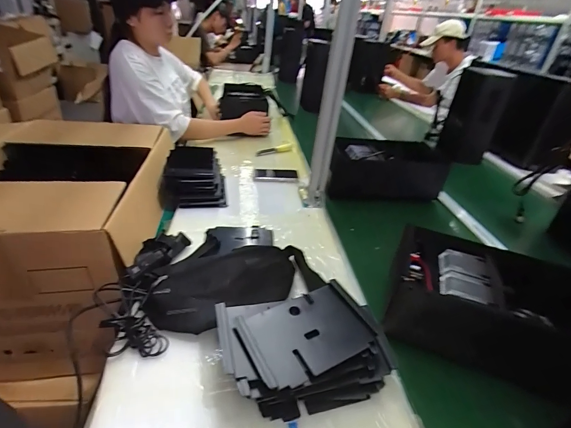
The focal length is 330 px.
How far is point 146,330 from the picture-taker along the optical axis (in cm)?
51.5

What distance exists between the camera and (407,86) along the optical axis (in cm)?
251.6

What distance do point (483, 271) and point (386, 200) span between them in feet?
1.551

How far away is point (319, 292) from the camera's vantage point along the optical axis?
1.796 ft

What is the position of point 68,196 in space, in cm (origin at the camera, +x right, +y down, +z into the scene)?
(-49.1, -4.0, 74.1)

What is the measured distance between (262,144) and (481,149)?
895 mm

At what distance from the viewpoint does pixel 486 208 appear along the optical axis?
4.479ft

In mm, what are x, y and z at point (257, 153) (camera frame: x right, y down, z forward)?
(-102, -222, 1203)

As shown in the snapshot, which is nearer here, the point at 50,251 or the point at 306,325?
the point at 306,325

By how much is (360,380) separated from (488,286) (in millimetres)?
278

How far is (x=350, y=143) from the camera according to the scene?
107.1 centimetres

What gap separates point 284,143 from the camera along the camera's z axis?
125.4 cm

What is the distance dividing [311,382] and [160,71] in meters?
1.212

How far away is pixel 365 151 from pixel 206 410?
2.796 feet

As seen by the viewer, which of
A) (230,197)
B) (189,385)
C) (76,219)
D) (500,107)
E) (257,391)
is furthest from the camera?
(500,107)

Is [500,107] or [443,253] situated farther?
[500,107]

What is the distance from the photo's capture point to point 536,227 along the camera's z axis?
42.62 inches

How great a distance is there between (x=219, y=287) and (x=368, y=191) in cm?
62.3

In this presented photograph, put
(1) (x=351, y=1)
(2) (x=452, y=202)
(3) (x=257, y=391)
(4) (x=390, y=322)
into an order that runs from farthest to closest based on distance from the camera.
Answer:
(2) (x=452, y=202) > (1) (x=351, y=1) > (4) (x=390, y=322) > (3) (x=257, y=391)

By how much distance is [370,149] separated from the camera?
107.0cm

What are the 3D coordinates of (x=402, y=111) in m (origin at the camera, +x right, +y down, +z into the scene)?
(0.812, -0.711, 2.285)

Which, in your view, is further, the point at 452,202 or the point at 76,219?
the point at 452,202

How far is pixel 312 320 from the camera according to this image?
498mm
